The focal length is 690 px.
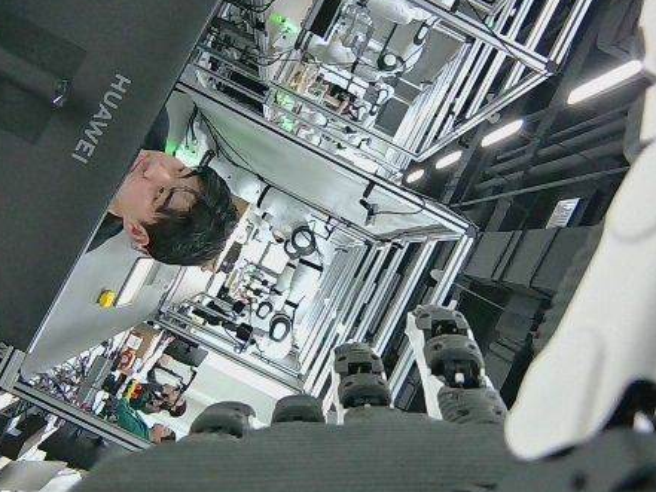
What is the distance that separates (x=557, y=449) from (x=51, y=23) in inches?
32.05

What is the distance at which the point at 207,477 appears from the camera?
0.093 meters

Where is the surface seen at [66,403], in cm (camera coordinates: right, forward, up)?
(-90.0, 235.3, -54.2)

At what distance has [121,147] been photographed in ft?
2.491

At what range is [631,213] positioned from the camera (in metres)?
0.088

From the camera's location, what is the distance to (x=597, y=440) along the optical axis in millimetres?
76

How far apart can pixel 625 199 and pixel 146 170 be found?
1.195 m

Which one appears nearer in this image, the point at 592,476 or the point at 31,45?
the point at 592,476

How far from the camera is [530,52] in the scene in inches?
93.07

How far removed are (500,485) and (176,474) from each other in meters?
0.042

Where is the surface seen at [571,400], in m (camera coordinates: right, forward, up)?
(0.028, 0.081, -0.018)

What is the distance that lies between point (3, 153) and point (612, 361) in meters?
0.792

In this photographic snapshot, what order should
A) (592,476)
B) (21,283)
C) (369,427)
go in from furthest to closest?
(21,283)
(369,427)
(592,476)

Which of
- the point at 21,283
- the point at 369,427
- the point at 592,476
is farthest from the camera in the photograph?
the point at 21,283

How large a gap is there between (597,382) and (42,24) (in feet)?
2.683

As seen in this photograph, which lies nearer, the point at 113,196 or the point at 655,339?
the point at 655,339

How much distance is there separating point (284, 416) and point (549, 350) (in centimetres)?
10.0

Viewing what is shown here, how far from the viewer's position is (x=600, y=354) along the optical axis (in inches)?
3.19

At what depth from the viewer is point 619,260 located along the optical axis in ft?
0.281

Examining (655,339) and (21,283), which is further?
(21,283)

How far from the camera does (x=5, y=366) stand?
2.245m

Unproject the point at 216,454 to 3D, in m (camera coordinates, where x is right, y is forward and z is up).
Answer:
(-0.016, 0.099, -0.030)

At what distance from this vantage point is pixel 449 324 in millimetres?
225
